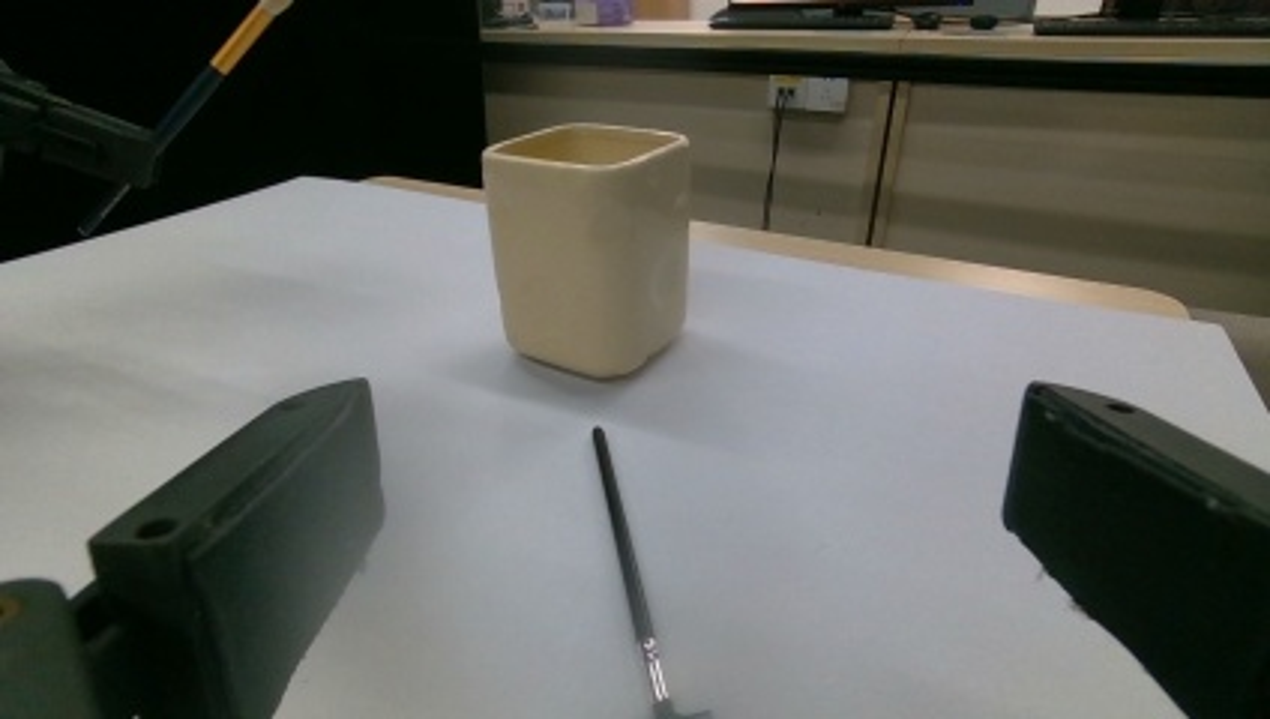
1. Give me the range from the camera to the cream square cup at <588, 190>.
About 27.7 centimetres
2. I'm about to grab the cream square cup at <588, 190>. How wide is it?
About 9.6 centimetres
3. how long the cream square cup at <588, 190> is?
About 13.8 centimetres
